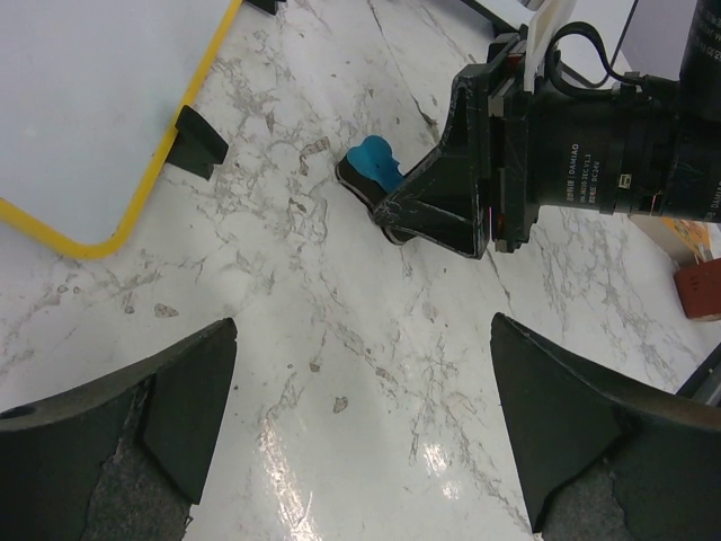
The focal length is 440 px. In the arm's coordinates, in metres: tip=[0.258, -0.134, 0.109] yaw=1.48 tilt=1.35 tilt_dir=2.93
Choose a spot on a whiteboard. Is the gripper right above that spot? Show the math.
Whiteboard: pixel (98, 73)
Going straight down, the gripper lands at: (270, 380)
Gap right in the picture ≈ -0.103 m
Gap up in the picture ≈ 0.108 m
Picture right, in the arm's axes = (cos(yaw), sin(yaw)) = (cos(1.48), sin(1.48)) = (0.091, 0.996)
Picture up, in the arm's axes = (-sin(yaw), cos(yaw)) = (-0.996, 0.091)
Move = gap right * picture right + gap up * picture up = -0.103 * (0.091, 0.996) + 0.108 * (-0.996, 0.091) = (-0.117, -0.093) m
New position = tip + move = (0.258, -0.134) + (-0.117, -0.093) = (0.141, -0.227) m
Distance to move = sqrt((-0.117)^2 + (-0.093)^2) = 0.149 m
Lined up (within 0.02 m)? 0.149 >= 0.02, so no
